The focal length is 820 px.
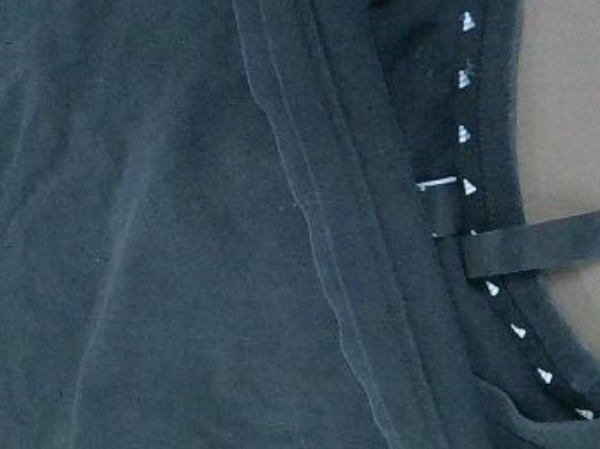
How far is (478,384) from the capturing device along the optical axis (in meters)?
0.31

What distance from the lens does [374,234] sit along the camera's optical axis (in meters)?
0.31

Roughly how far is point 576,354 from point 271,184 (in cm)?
13.7

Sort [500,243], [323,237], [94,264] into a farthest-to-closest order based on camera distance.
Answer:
1. [94,264]
2. [323,237]
3. [500,243]

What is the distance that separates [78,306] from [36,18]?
135 mm

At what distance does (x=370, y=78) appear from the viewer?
304 millimetres

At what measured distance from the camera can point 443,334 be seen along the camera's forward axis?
31.1cm

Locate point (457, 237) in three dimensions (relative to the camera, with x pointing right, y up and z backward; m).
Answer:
(0.059, -0.005, -0.306)

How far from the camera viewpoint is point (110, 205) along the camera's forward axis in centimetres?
37.9

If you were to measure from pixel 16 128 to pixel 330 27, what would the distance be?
0.17 m

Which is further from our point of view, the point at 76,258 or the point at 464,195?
the point at 76,258

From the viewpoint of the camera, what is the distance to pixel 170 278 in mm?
366

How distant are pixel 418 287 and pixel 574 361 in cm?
6.2

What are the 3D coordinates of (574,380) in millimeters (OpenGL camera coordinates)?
(100, -57, -295)

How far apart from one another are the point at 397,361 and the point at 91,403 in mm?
155

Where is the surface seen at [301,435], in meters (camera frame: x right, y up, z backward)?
(0.001, -0.092, -0.353)

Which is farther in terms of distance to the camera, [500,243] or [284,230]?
[284,230]

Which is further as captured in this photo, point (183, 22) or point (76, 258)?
point (76, 258)

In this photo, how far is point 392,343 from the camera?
1.039ft

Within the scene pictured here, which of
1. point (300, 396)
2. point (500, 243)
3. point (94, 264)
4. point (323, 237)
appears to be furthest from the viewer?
point (94, 264)

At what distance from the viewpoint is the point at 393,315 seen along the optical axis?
0.31 meters

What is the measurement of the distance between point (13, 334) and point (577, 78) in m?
0.30

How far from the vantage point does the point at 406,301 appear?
31.2 cm
